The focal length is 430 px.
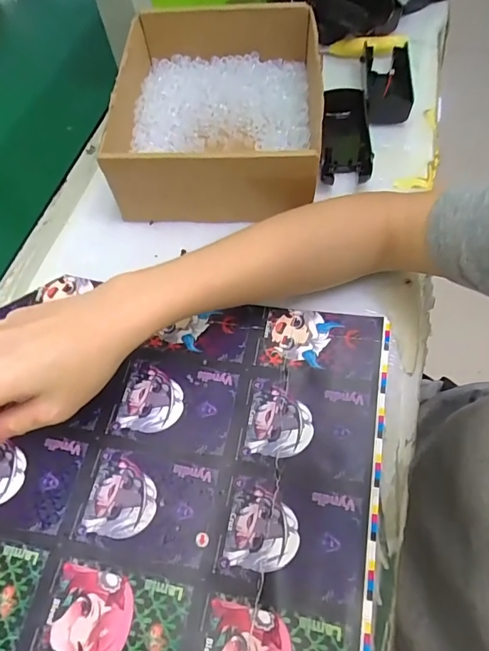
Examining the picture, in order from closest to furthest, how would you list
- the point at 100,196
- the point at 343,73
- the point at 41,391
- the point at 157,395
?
the point at 41,391
the point at 157,395
the point at 100,196
the point at 343,73

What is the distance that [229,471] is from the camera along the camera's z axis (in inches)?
11.12

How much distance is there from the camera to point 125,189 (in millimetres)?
350

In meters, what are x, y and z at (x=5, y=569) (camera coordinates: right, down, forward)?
(-0.144, 0.147, 0.260)

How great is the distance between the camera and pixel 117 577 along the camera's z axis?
25.6 cm

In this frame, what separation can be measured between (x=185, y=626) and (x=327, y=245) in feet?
0.809

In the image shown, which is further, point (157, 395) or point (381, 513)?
point (157, 395)

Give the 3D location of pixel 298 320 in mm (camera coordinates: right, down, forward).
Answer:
(40, -3, 319)

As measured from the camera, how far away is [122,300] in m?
0.255

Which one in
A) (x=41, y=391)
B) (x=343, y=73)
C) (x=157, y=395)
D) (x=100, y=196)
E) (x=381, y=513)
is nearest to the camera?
(x=41, y=391)

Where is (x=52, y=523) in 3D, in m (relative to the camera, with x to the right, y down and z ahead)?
(-0.121, 0.125, 0.272)

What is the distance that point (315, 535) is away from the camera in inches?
10.22

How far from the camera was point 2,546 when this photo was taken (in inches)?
10.49

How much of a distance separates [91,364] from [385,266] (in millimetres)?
211

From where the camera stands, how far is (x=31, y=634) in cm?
24.4

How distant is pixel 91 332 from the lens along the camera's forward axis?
245mm

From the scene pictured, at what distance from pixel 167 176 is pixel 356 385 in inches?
8.22

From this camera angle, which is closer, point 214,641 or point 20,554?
point 214,641

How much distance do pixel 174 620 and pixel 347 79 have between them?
0.523 metres

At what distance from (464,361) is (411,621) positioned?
0.892 m

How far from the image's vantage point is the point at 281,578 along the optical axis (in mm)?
252

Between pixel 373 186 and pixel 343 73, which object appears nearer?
pixel 373 186

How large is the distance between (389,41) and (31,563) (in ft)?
1.842
